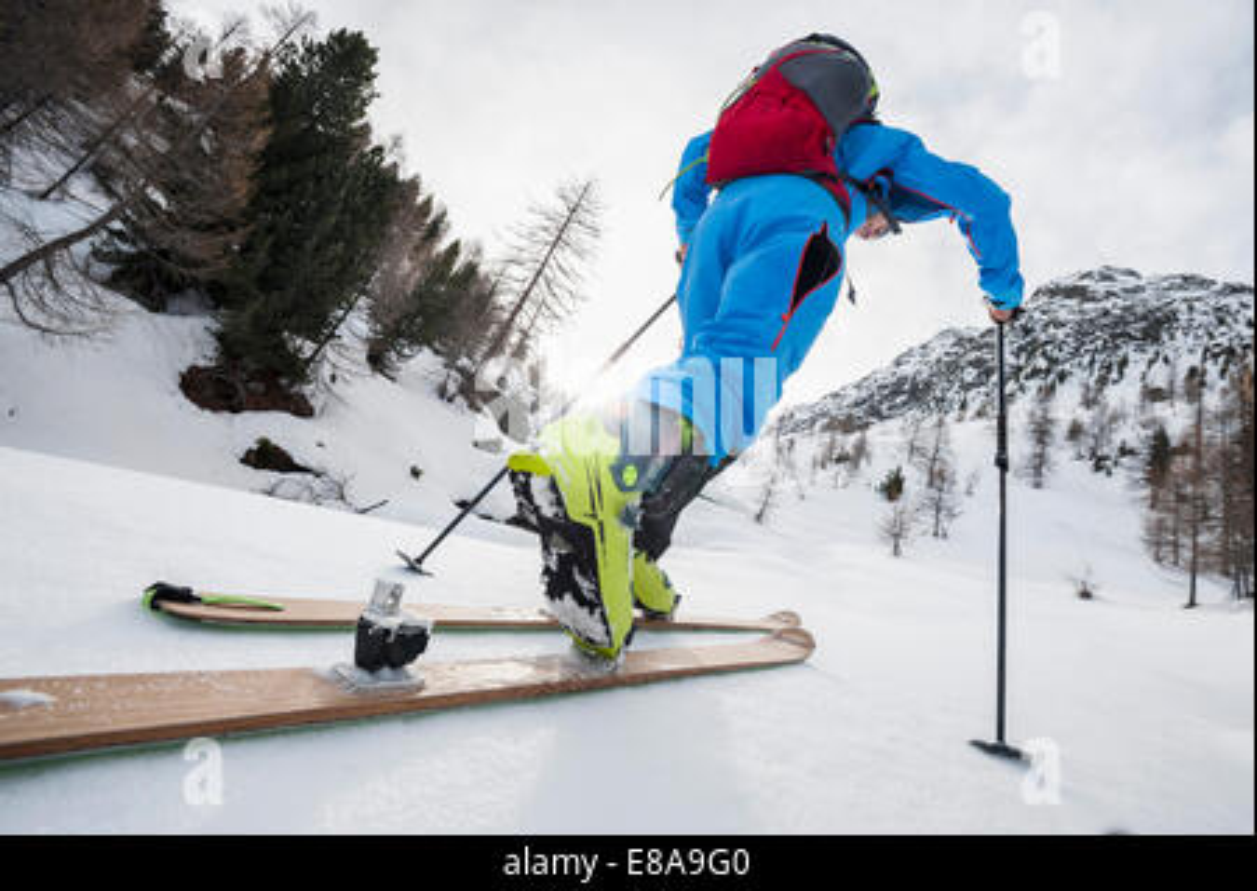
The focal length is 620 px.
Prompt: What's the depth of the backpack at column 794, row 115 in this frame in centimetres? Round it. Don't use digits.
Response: One hundred forty-two centimetres.

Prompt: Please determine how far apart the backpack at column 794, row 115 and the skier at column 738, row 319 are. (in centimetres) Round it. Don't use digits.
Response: Fifty-four centimetres.

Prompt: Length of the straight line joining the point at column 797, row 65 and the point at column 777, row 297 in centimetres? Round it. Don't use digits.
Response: Sixty-three centimetres.

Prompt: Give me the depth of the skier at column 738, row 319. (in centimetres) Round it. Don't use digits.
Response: One hundred twenty-six centimetres.

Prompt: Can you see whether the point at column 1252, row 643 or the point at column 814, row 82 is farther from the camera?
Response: The point at column 814, row 82.

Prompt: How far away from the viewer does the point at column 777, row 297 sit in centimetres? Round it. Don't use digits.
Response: One hundred twenty-seven centimetres.

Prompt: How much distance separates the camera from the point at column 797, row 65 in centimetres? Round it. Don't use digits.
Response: One hundred forty-seven centimetres.

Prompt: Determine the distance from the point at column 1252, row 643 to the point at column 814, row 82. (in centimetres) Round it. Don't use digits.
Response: One hundred thirty-three centimetres.

